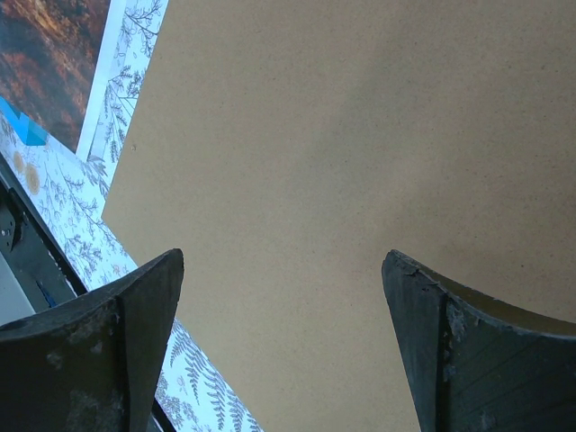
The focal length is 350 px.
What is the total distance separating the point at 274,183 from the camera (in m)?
0.223

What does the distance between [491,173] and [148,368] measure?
6.24 inches

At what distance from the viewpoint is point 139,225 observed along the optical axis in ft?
1.023

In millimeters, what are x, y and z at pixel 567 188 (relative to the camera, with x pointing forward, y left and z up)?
(142, -115, 12)

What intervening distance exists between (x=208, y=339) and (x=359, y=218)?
17.1 cm

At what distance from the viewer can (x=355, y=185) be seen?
193mm

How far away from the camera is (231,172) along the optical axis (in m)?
0.241

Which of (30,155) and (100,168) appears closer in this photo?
(100,168)

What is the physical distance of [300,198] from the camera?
0.703 feet

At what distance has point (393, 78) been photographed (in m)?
0.172

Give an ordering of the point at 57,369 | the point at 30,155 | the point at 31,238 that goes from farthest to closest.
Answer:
the point at 31,238 → the point at 30,155 → the point at 57,369

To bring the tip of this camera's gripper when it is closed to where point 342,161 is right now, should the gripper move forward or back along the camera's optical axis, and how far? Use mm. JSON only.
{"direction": "forward", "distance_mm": 46}

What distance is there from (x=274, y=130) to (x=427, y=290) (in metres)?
0.144

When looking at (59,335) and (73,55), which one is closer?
(59,335)

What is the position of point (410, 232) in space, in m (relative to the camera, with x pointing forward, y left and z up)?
(0.181, -0.064, -0.008)

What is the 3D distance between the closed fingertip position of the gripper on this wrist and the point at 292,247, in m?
0.074

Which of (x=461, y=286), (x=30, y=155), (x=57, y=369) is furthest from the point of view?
(x=30, y=155)

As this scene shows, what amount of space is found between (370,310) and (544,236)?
9.3 centimetres

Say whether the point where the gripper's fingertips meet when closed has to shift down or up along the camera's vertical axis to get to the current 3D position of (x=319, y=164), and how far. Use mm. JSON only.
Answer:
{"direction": "up", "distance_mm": 48}

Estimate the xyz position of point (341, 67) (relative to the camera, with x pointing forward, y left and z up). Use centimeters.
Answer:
(18.6, -2.9, 7.9)

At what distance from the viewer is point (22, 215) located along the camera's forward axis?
1.537 ft

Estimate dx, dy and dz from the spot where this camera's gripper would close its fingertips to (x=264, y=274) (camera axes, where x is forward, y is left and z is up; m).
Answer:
(0.092, 0.013, -0.022)

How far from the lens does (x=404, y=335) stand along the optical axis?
0.124 meters

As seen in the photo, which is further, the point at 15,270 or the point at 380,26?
the point at 15,270

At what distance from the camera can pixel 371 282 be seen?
0.198 meters

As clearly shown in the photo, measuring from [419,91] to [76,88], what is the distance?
11.98 inches

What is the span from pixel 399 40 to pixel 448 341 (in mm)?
140
